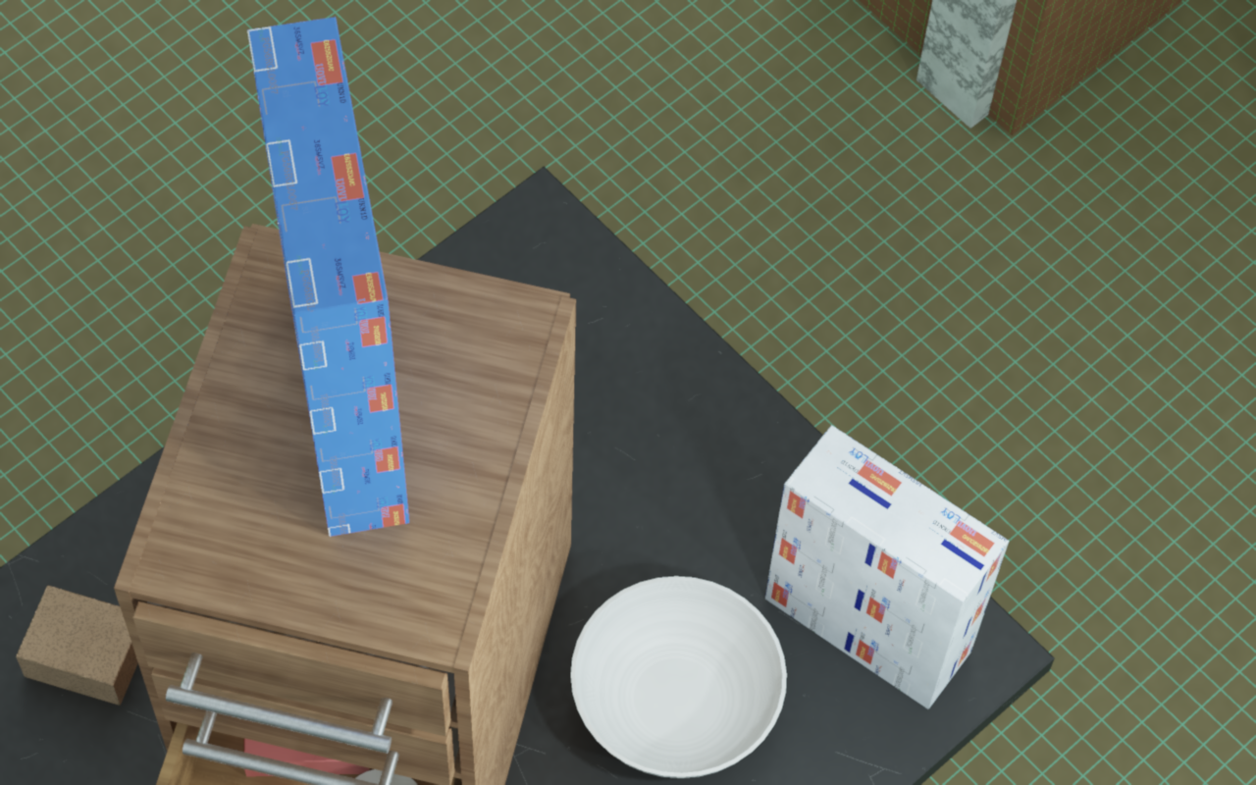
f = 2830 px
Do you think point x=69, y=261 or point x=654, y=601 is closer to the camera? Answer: The closer one is point x=654, y=601.
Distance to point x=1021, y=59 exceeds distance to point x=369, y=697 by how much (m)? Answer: Just about 1.51 metres.
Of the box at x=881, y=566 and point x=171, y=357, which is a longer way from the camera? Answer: It's point x=171, y=357.
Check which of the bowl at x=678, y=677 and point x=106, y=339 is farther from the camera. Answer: That would be point x=106, y=339.
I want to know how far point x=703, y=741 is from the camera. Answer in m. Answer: The camera is 2.21 metres from point x=703, y=741.
